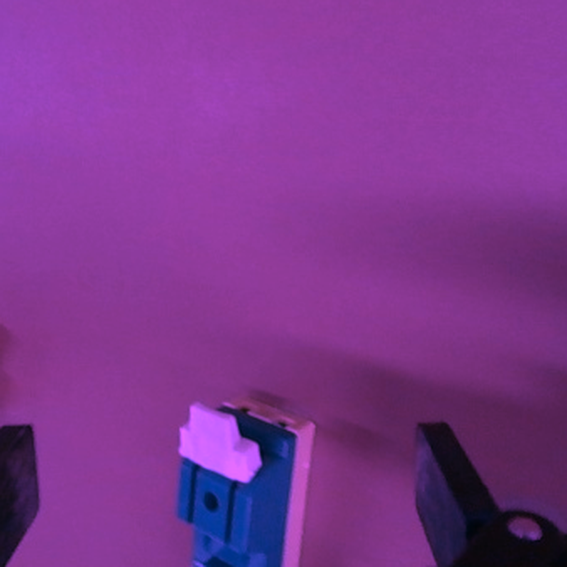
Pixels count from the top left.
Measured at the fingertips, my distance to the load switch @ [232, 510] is 13.7 centimeters.
